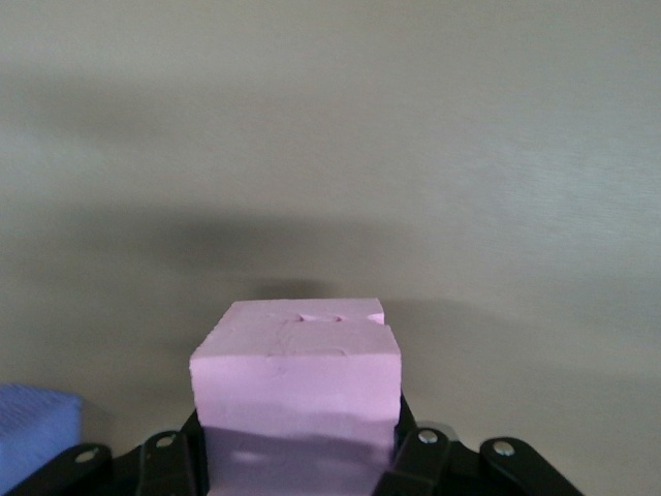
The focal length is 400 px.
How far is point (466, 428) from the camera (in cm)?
24.1
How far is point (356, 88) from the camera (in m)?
0.232
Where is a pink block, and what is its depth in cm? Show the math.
Pixel: (296, 377)
Edges: (194, 397), (399, 397)
Apparent size = 399 - 194 = 205 px
Real size ≈ 6.0 cm
Distance from the camera = focal length · real size / apparent size = 400 · 6.0 / 205 = 11.7 cm
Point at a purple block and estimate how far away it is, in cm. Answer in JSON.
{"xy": [39, 419], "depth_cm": 26.3}
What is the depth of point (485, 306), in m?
0.232
